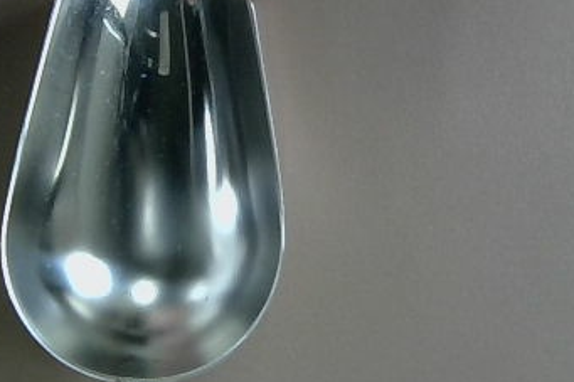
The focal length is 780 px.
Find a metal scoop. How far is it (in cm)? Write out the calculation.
Position in the image: (140, 238)
Endpoints: (4, 265), (278, 265)
Size in the image = 278 - 4 = 274 px
Real size ≈ 9.5 cm
Depth = focal length × real size / size in the image = 780 × 9.5 / 274 = 27.0 cm
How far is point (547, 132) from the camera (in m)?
0.30
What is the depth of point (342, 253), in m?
0.31
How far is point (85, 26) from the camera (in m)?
0.28
